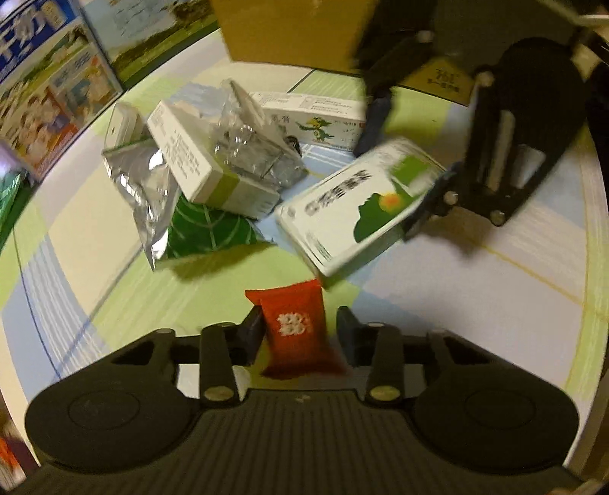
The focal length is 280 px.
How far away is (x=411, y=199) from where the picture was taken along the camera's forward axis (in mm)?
156

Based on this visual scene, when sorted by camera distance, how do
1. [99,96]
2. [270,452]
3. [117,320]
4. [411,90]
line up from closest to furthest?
[270,452], [117,320], [411,90], [99,96]

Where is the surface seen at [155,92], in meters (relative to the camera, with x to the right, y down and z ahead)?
(-0.228, -0.232, 0.351)

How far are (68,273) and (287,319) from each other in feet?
0.816

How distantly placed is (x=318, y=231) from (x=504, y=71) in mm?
125

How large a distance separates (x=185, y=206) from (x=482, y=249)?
0.653ft

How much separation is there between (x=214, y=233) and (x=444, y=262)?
0.495ft

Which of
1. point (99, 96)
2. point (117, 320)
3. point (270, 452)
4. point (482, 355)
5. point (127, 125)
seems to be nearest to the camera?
point (270, 452)

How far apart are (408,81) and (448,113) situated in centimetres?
5.8

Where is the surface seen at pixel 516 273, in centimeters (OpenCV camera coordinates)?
(14.9, 2.1, 15.6)

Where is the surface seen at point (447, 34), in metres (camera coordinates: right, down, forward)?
(0.064, -0.093, 0.089)

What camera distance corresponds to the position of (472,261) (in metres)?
0.167

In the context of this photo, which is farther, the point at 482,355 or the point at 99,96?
the point at 99,96

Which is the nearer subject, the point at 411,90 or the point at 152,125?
the point at 152,125

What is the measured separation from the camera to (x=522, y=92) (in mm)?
72

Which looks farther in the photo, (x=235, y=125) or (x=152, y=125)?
(x=152, y=125)

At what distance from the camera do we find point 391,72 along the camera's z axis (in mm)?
129

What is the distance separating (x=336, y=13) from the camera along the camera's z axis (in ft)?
0.724

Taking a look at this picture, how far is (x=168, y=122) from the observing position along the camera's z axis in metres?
0.177

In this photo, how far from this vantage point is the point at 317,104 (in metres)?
0.210

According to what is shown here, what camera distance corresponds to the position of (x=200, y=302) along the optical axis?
0.187 m

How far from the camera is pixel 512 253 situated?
164mm

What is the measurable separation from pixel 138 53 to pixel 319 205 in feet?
1.540
